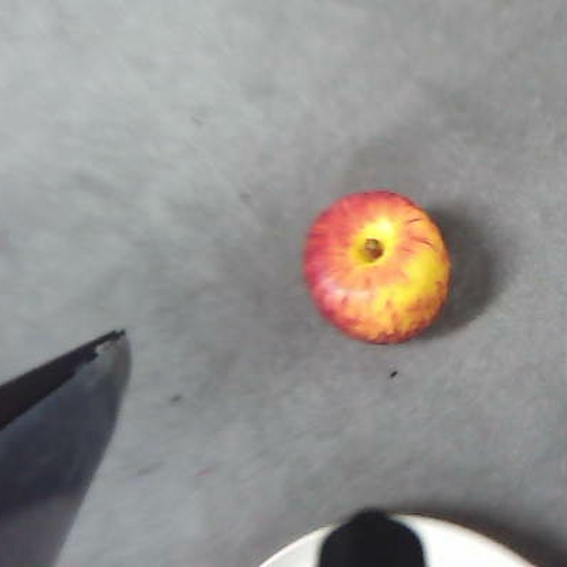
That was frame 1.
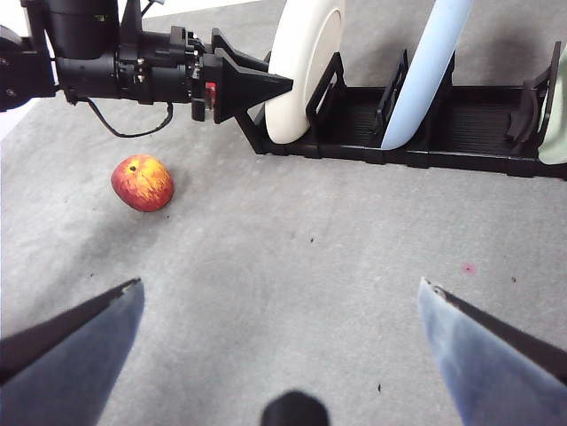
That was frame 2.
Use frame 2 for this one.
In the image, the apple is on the left.
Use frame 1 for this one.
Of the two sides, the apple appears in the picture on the right.
